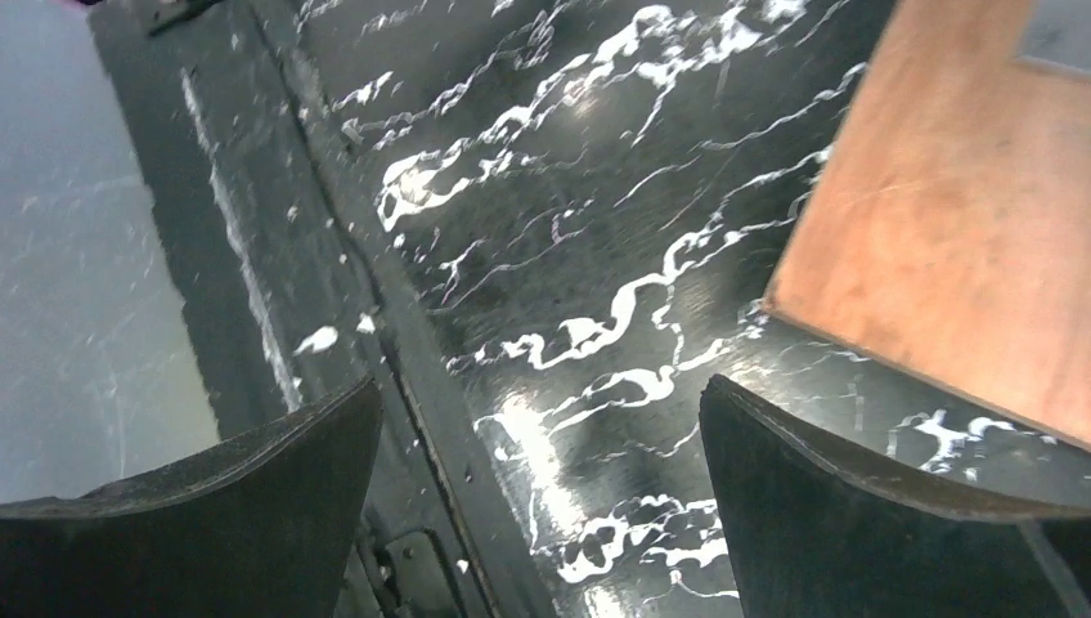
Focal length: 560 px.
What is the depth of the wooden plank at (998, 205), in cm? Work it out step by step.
Physical span ≈ 16.8 cm
Edge pixels: (924, 377), (1055, 75)
Span in the image = sqrt((1055 - 924)^2 + (377 - 75)^2) = 329 px
Distance from the camera = focal length * physical span / span in the image = 560 * 16.8 / 329 = 28.6 cm
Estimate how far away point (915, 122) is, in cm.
28.8
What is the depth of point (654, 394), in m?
0.301
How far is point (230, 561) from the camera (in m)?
0.078
